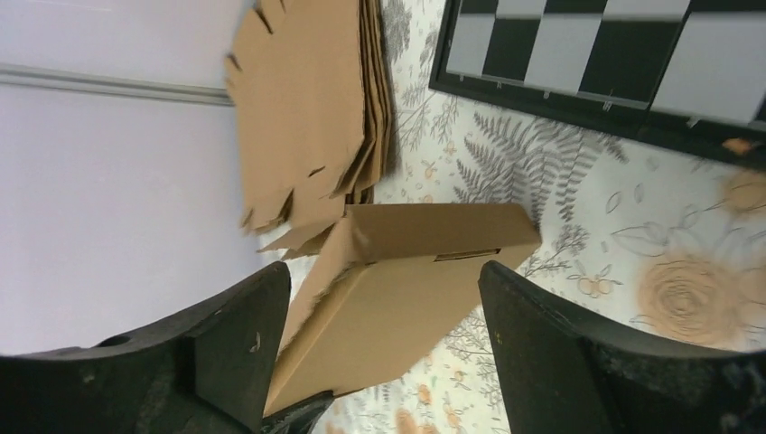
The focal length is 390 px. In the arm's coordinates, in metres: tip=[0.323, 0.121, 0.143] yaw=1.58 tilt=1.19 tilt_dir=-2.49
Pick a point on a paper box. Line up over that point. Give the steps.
Paper box: pixel (389, 289)
Going straight down, the gripper lands at: (579, 247)
Error right in the image ≈ -0.038 m
Error up in the image ≈ -0.018 m
Image right, in the arm's axes = (cos(yaw), sin(yaw)) = (cos(1.58), sin(1.58)) = (-0.009, 1.000)
Image up, in the arm's axes = (-sin(yaw), cos(yaw)) = (-1.000, -0.009)
Move = error right × image right + error up × image up = -0.038 × (-0.009, 1.000) + (-0.018) × (-1.000, -0.009) = (0.018, -0.038) m
Target = tip + move = (0.323, 0.121) + (0.018, -0.038) = (0.341, 0.083) m
Length of the move = √(0.018² + (-0.038)²) = 0.042 m
Lined up before moving (within 0.02 m)? 0.042 ≥ 0.02, so no
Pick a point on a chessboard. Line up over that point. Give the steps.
Chessboard: pixel (642, 70)
Going straight down, the gripper lands at: (579, 247)
Error right in the image ≈ 0.043 m
Error up in the image ≈ 0.084 m
Image right, in the arm's axes = (cos(yaw), sin(yaw)) = (cos(1.58), sin(1.58)) = (-0.009, 1.000)
Image up, in the arm's axes = (-sin(yaw), cos(yaw)) = (-1.000, -0.009)
Move = error right × image right + error up × image up = 0.043 × (-0.009, 1.000) + 0.084 × (-1.000, -0.009) = (-0.084, 0.042) m
Target = tip + move = (0.323, 0.121) + (-0.084, 0.042) = (0.239, 0.163) m
Length of the move = √((-0.084)² + 0.042²) = 0.094 m
Lined up before moving (within 0.02 m)? 0.094 ≥ 0.02, so no
